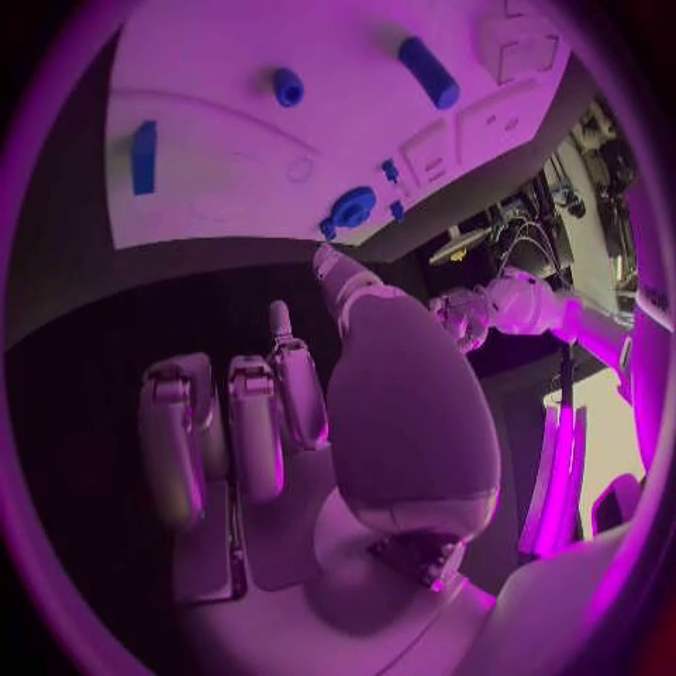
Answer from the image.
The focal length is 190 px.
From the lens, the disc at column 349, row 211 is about 8.4 inches away.
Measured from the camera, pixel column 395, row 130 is 4.9 inches away.
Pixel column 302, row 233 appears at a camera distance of 9.7 inches.
